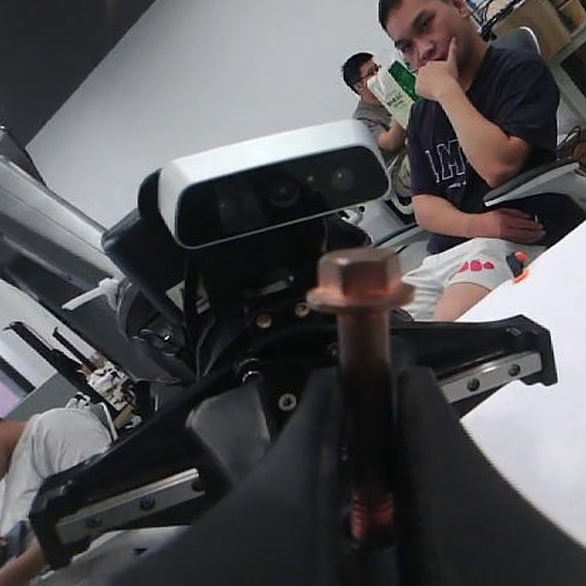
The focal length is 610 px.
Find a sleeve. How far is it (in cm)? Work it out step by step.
Location: (524, 110)
Endpoints: (501, 89), (557, 108)
Size in the image = √((557 - 501)² + (108 - 89)²) = 59 px
Physical size ≈ 12.8 cm
Depth = focal length · physical size / size in the image = 610 · 12.8 / 59 = 132.3 cm
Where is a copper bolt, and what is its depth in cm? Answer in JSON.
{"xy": [360, 285], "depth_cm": 9.8}
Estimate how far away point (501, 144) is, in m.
1.269
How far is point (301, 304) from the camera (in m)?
0.182
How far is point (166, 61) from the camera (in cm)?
354.3
